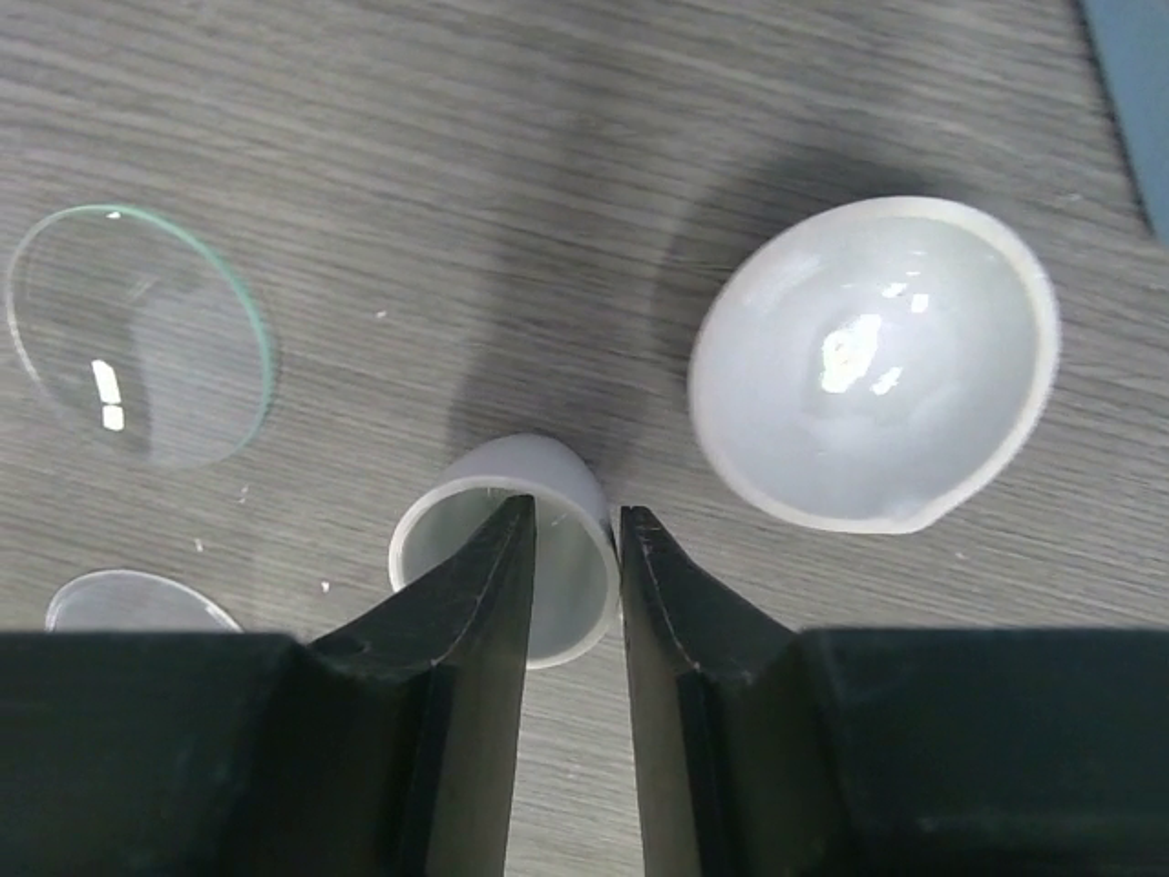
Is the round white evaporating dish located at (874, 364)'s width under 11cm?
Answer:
yes
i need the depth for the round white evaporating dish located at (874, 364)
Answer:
about 13.6cm
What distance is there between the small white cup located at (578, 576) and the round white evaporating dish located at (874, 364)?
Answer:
about 7.3cm
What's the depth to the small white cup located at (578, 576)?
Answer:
about 15.2cm
